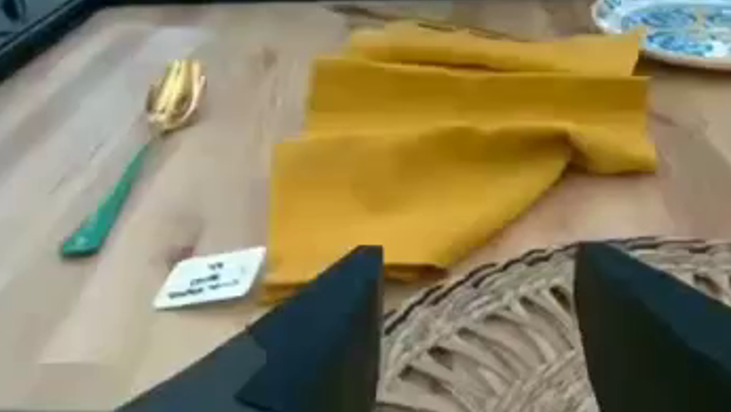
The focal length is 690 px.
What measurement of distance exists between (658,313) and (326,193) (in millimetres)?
300

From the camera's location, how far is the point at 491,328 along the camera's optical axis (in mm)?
291

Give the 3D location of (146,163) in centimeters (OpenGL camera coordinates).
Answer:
(-13.3, 2.7, -43.1)

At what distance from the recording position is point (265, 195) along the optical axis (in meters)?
0.393

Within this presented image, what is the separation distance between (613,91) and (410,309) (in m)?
0.225

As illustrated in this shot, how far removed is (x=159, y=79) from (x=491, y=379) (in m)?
0.365

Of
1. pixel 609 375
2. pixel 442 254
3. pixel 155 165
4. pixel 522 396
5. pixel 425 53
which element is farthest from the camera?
pixel 425 53

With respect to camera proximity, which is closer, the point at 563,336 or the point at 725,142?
the point at 563,336

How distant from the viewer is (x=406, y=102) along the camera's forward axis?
444 millimetres

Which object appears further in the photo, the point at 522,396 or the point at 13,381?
the point at 13,381

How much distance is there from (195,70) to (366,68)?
15.6cm

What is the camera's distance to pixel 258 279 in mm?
329

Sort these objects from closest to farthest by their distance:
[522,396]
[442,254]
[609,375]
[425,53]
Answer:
[609,375], [522,396], [442,254], [425,53]

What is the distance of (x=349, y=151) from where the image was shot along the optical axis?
391mm

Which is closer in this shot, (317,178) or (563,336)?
(563,336)

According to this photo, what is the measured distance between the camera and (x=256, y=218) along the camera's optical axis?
1.222ft

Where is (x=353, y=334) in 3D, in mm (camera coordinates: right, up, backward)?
(-1, -14, -79)

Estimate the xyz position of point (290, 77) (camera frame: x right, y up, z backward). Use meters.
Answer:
(-0.056, 0.099, -0.525)

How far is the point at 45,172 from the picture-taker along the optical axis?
43.0 cm

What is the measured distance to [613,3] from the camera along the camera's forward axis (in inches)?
23.83

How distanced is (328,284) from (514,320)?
0.713 feet

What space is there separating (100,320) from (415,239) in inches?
5.85

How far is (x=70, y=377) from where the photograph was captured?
29.2 centimetres
